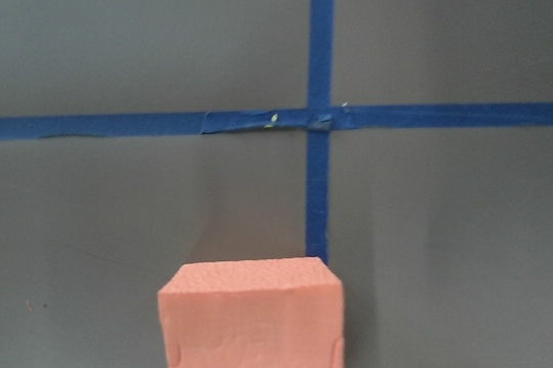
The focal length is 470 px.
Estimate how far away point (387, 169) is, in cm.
20.0
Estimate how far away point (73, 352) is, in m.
0.212
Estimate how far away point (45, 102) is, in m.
0.205
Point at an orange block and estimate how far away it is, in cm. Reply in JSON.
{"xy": [253, 327], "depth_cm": 14.7}
